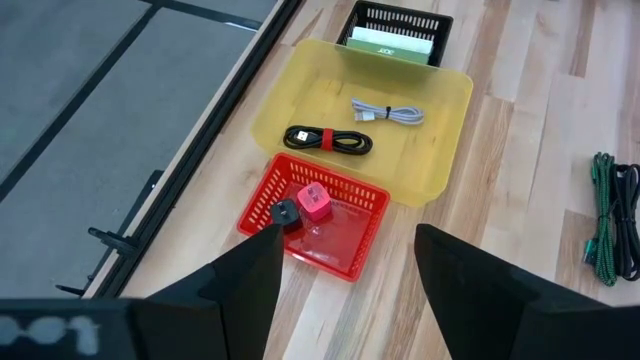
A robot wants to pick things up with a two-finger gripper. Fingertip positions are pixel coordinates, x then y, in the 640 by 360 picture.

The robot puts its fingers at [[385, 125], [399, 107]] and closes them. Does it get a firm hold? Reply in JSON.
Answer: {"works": true}

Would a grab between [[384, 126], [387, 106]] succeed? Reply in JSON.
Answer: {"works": true}

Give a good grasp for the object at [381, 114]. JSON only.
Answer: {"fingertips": [[384, 128], [390, 104]]}

